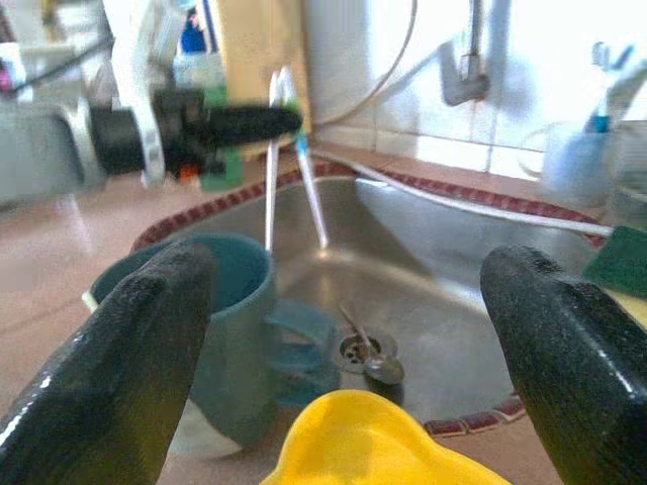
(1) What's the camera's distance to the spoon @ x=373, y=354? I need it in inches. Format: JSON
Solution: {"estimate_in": 18.6}
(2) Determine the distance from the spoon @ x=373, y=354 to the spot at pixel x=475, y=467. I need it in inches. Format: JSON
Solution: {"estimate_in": 13.5}
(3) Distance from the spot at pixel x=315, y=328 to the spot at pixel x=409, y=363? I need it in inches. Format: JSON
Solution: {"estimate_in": 12.2}
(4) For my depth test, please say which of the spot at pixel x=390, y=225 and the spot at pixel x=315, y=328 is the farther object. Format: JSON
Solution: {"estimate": "spot at pixel x=390, y=225"}
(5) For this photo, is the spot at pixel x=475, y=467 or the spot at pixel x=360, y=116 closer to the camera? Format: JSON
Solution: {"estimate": "spot at pixel x=475, y=467"}
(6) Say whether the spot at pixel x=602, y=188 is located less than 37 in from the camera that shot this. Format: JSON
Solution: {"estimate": true}
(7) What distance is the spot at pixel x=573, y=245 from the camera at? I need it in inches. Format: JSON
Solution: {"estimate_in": 15.3}
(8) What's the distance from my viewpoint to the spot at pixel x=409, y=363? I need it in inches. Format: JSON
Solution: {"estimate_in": 18.3}
